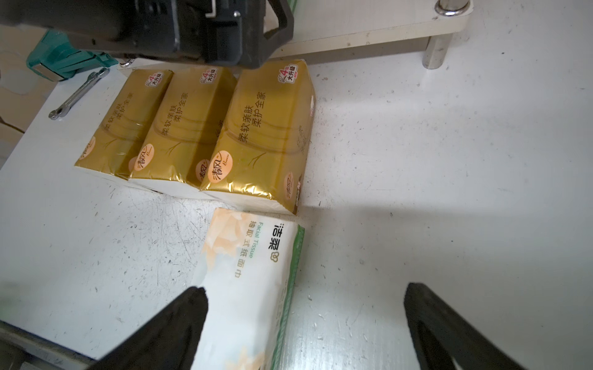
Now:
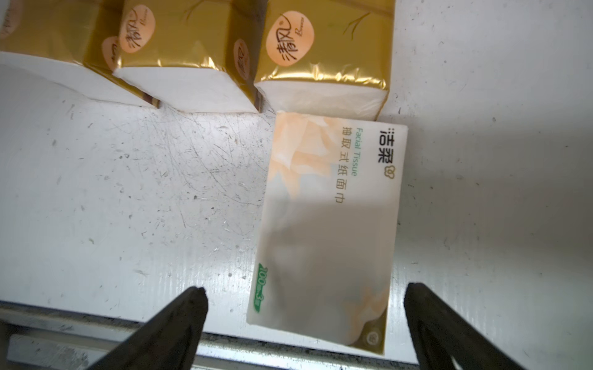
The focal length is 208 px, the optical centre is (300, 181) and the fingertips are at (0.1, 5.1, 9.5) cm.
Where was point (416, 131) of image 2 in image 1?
[330, 220]
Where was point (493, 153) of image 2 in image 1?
[390, 243]
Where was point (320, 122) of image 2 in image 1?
[238, 217]
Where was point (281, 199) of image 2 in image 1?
[202, 271]
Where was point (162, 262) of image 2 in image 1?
[136, 313]
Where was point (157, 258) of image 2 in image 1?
[133, 309]
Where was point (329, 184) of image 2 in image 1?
[233, 262]
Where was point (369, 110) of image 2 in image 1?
[278, 207]
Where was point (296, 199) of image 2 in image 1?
[211, 272]
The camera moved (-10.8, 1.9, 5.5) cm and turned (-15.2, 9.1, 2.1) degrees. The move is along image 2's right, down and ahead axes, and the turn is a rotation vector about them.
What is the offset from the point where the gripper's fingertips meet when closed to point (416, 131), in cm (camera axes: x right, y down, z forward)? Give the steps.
Match in image 1: (330, 220)
Lens distortion: small
Without the rotation = (330, 220) rotated by (15.2, -9.1, -2.1) degrees = (297, 164)
Shift in x = 297 - 416 = -119 px
Pixels from centre = 297 - 300 = -3 px
Depth = (focal length * move right - pixels from centre * move ahead) / shift = (208 * (-10.8) - (-3) * 5.5) / (-119) = (-2246.4 - (-16.5)) / (-119) = -2229.9 / (-119) = 18.7 cm
Right of the camera: about 10.4 cm
Down from the camera: about -4.2 cm
From the fingertips = (right, down, depth) - fingertips = (10.4, -4.2, 18.7) - (0.1, 5.1, 9.5) = (10.3, -9.3, 9.2) cm
If I closed now, would that point be between the fingertips? no
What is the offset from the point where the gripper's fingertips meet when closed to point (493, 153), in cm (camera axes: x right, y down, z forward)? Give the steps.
Match in image 1: (390, 243)
Lens distortion: small
Without the rotation = (390, 243) rotated by (15.2, -9.1, -2.1) degrees = (351, 182)
Shift in x = 351 - 493 = -142 px
Pixels from centre = 351 - 300 = 51 px
Depth = (focal length * move right - pixels from centre * move ahead) / shift = (208 * (-10.8) - 51 * 5.5) / (-142) = (-2246.4 - 280.5) / (-142) = -2526.9 / (-142) = 17.8 cm
Right of the camera: about 16.5 cm
Down from the camera: about -2.2 cm
From the fingertips = (right, down, depth) - fingertips = (16.5, -2.2, 17.8) - (0.1, 5.1, 9.5) = (16.4, -7.3, 8.3) cm
If I closed now, would that point be between the fingertips? no
